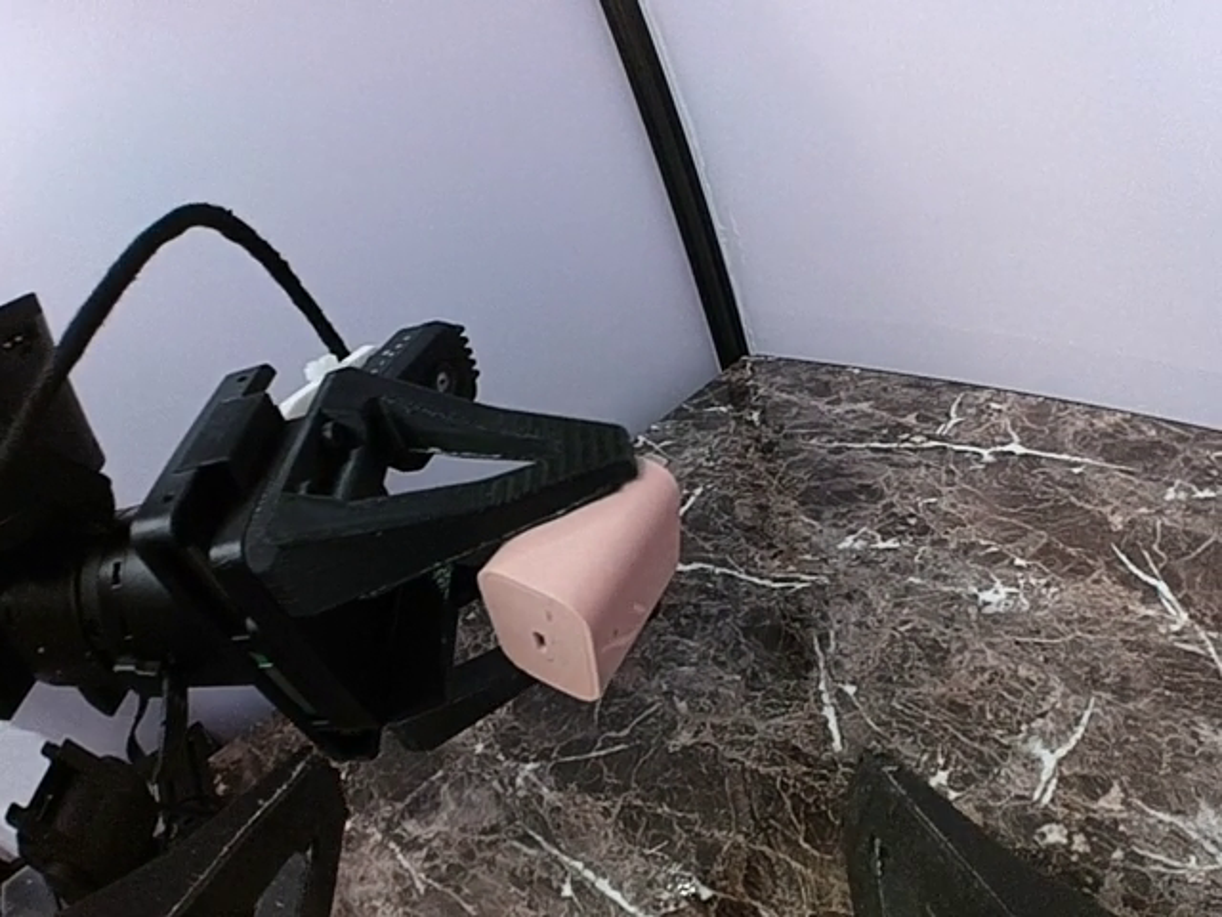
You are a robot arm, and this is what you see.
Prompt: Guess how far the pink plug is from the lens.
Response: around 12.5 centimetres

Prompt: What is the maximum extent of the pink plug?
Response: around 5.6 centimetres

